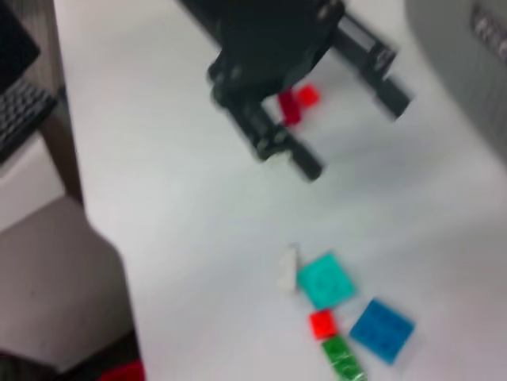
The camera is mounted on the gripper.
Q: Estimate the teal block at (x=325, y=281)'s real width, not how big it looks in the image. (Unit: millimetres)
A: 32 millimetres
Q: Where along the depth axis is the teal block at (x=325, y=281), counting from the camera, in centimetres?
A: 33.9 centimetres
